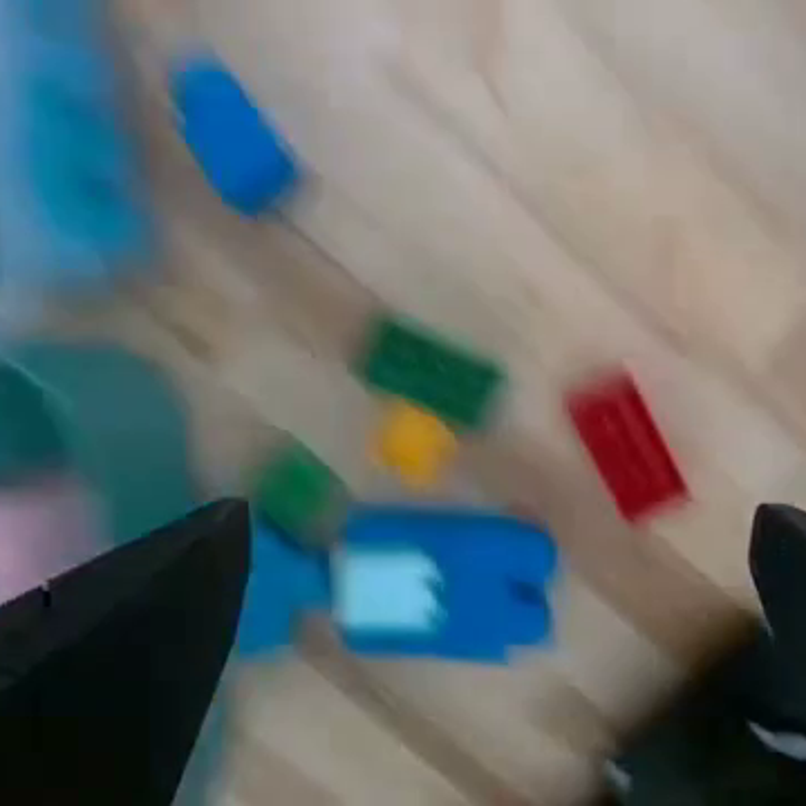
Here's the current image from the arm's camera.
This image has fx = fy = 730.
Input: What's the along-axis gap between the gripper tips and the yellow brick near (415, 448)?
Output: 8.4 in
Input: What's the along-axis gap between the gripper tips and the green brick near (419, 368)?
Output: 8.5 in
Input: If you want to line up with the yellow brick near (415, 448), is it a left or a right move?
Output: left
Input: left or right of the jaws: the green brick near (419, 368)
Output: left
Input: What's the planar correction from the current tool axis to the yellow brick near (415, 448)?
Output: left: 0.8 in and down: 3.2 in
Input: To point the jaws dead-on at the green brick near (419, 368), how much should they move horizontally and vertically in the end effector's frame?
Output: left: 0.7 in and down: 1.7 in
